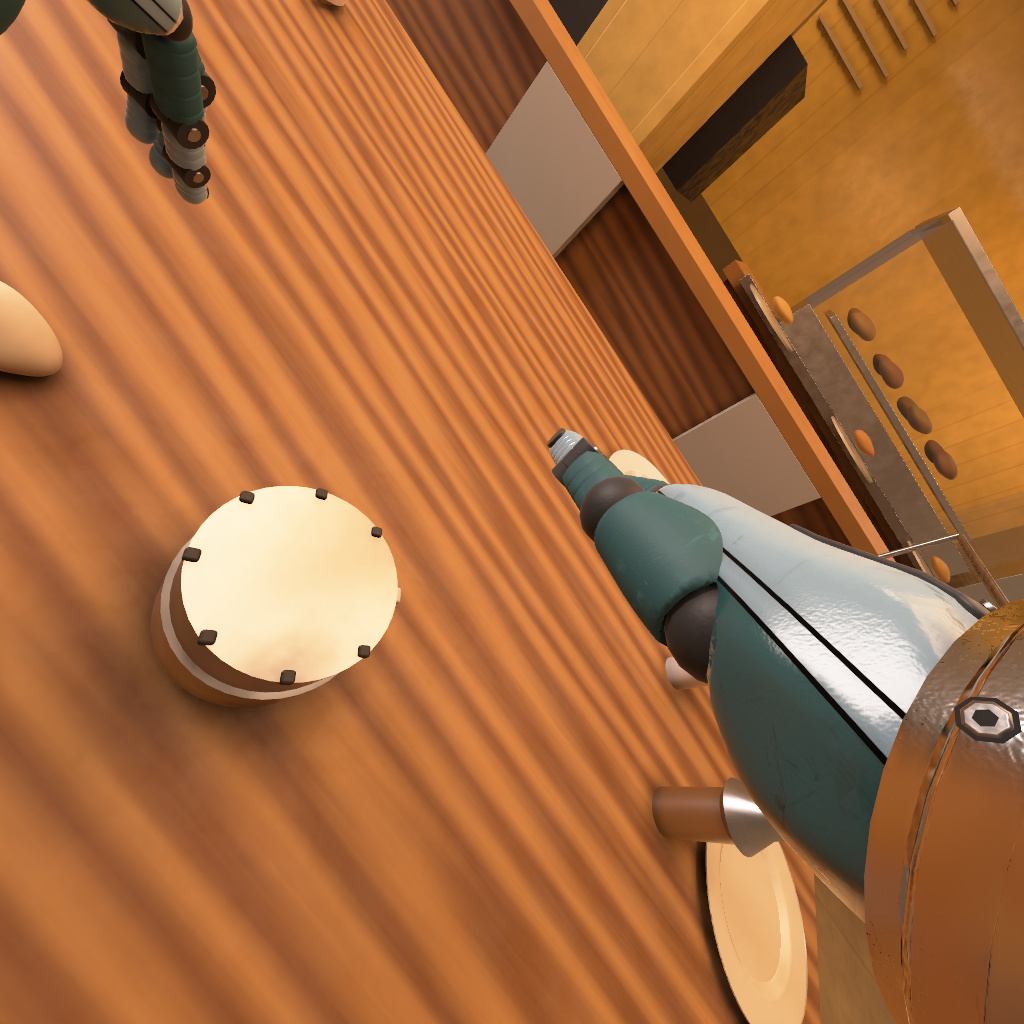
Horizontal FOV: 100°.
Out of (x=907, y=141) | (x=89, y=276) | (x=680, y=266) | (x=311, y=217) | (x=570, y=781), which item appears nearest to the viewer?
(x=89, y=276)

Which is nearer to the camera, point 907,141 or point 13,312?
point 13,312

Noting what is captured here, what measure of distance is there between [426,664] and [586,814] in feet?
0.840

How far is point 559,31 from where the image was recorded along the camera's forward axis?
1328mm

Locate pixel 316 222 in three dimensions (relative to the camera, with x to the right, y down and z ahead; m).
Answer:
(-0.260, -0.385, 0.571)

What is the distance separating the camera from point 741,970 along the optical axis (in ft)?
1.706

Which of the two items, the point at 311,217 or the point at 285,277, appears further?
the point at 311,217

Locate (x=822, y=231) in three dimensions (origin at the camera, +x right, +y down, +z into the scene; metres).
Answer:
(2.525, -2.281, 3.490)

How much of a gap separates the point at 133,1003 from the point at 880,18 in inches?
206.79

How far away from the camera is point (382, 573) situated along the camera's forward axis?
32.0 cm

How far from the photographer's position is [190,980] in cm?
24.5

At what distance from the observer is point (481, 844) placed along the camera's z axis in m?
0.386

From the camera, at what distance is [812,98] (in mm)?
3216

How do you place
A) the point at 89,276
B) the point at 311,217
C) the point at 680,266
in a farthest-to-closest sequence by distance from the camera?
1. the point at 680,266
2. the point at 311,217
3. the point at 89,276

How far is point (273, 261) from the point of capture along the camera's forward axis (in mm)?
496

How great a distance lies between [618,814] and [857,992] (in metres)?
2.982

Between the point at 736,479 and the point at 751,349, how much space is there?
0.426 meters

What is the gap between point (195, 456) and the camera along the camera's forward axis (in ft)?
1.173

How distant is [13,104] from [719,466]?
1.632 m

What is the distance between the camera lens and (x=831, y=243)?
3.494m

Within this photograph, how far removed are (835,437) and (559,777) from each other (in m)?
2.535

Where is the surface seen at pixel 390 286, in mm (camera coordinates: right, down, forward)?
(-176, -326, 621)

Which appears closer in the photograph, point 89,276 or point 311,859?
point 311,859
